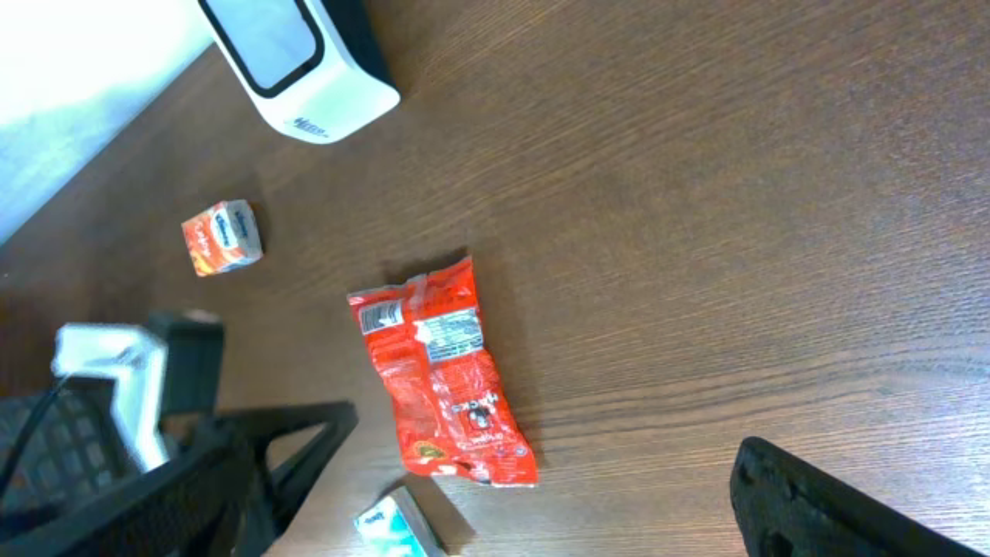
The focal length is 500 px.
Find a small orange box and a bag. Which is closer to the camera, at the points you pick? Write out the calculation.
Small orange box: pixel (221, 229), depth ~ 44.4 cm
Bag: pixel (418, 317), depth ~ 35.1 cm
Depths: 35.1 < 44.4
Closer to the camera: bag
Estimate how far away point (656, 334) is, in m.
0.315
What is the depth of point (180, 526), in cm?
7.5
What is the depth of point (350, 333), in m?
0.432
